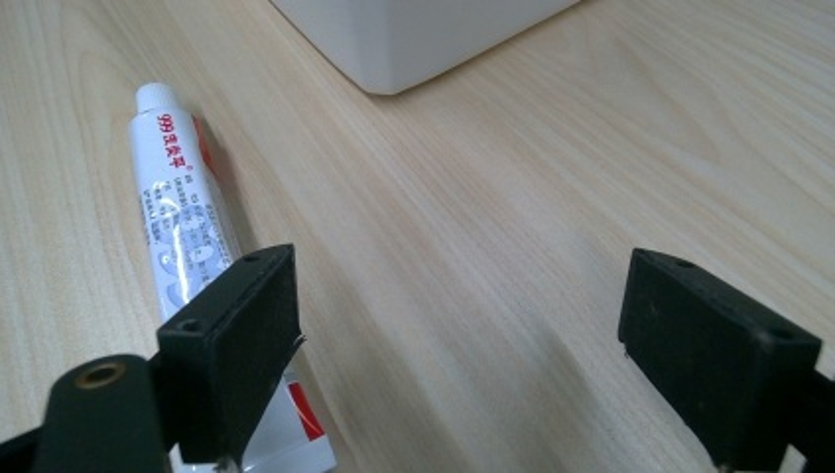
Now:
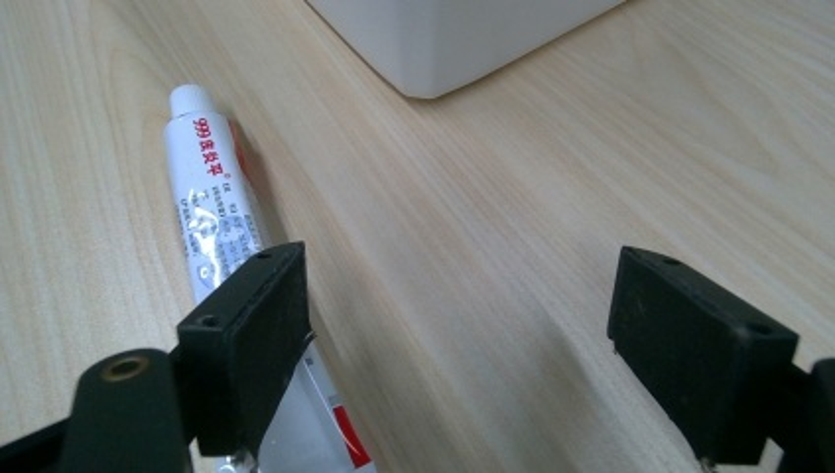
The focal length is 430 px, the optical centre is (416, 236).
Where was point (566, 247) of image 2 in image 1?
[519, 231]
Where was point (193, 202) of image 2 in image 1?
[156, 192]
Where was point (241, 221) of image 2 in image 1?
[201, 210]
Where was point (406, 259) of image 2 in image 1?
[365, 246]
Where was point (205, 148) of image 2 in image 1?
[169, 142]
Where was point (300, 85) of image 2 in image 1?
[266, 84]
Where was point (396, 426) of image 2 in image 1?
[353, 403]
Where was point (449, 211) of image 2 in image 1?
[408, 200]
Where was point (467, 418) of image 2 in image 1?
[421, 394]
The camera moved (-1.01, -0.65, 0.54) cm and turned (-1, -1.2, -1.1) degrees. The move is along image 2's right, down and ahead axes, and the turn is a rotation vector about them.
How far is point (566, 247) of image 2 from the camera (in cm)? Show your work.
Same point in image 1: (519, 231)
Lens distortion: small
Without the rotation = (519, 231) rotated by (1, 1.2, 1.1) degrees = (529, 226)
Shift in x = 529 − 566 = -37 px
Pixels from centre = 529 − 416 = 113 px
Depth = (focal length × move right − pixels from centre × move ahead) ÷ shift = (430 × (-1.01) − 113 × 0.54) ÷ (-37) = (-434.3 − 61.02) ÷ (-37) = -495.32 ÷ (-37) = 13.4 cm
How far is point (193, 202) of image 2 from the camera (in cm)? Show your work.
Same point in image 1: (156, 192)
Lens distortion: small
Without the rotation = (156, 192) rotated by (1, 1.2, 1.1) degrees = (169, 180)
Shift in x = 169 − 193 = -24 px
Pixels from centre = 169 − 416 = -247 px
Depth = (focal length × move right − pixels from centre × move ahead) ÷ shift = (430 × (-1.01) − (-247) × 0.54) ÷ (-24) = (-434.3 − (-133.38)) ÷ (-24) = -300.92 ÷ (-24) = 12.5 cm
